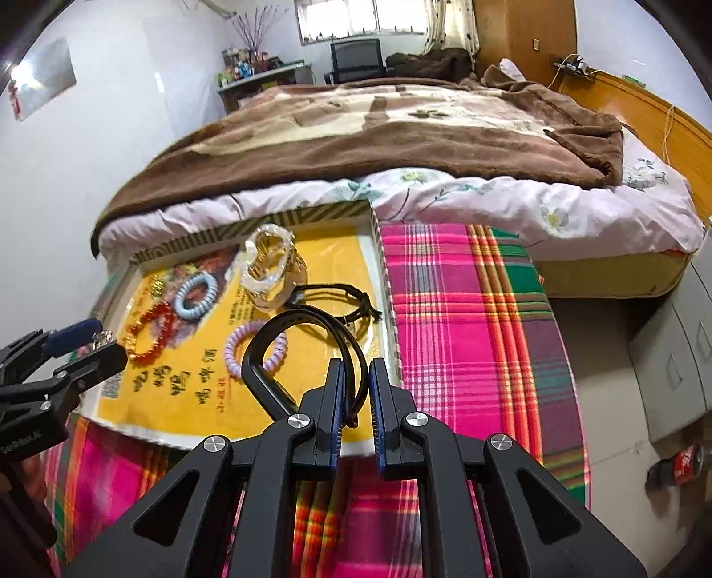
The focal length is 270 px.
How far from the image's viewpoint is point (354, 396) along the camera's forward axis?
11.9 cm

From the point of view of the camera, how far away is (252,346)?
0.131 meters

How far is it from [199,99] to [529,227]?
2.332 metres

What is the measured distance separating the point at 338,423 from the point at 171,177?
79.5 centimetres

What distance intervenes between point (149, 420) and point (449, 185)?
0.508 m

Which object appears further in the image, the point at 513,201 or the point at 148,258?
the point at 513,201

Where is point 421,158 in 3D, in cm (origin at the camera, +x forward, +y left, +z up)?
(49.1, -13.6, 28.2)

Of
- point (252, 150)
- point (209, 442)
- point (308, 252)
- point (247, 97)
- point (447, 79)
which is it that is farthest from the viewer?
point (247, 97)

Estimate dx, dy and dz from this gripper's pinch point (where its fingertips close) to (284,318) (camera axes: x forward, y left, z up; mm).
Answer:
(7, 36, 26)

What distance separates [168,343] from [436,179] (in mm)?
459

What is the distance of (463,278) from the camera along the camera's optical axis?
0.229 meters

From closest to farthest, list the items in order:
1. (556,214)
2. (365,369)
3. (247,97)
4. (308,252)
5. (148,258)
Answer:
1. (365,369)
2. (308,252)
3. (148,258)
4. (556,214)
5. (247,97)

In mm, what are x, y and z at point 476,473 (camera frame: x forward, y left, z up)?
(61, -35, -51)

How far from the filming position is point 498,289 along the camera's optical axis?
0.708 ft

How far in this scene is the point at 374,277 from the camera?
0.785 feet

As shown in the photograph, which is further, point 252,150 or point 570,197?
point 252,150

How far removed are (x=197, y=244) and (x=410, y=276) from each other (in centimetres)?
24.9

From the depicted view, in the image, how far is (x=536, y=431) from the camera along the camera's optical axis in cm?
13.8

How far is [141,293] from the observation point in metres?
0.278

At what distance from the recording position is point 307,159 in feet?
1.777

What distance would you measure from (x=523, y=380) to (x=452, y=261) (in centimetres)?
12.6

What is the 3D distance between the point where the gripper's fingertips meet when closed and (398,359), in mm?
33

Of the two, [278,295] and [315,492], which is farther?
[278,295]

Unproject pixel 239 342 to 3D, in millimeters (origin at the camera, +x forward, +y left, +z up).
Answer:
(210, 94, -36)

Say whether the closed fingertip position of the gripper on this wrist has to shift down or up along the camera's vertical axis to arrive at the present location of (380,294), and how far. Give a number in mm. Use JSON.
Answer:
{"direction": "up", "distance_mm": 40}

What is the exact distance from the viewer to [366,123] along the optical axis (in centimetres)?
67.5

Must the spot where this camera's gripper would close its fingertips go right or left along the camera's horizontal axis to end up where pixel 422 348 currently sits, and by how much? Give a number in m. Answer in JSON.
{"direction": "right", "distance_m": 0.049}
